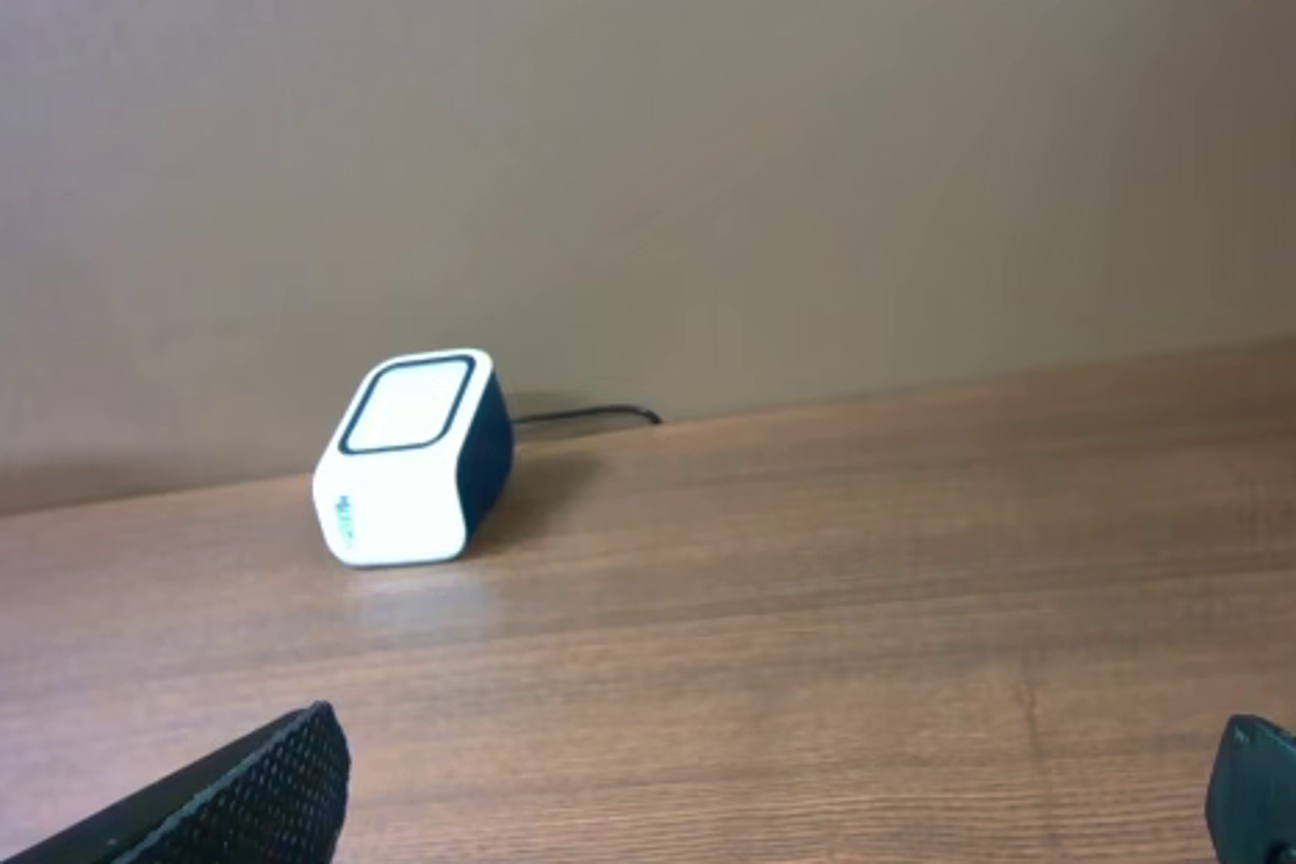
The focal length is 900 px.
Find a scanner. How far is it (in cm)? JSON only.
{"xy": [411, 455], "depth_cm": 50.8}
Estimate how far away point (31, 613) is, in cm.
53.6
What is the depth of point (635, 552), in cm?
49.4
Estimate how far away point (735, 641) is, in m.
0.412
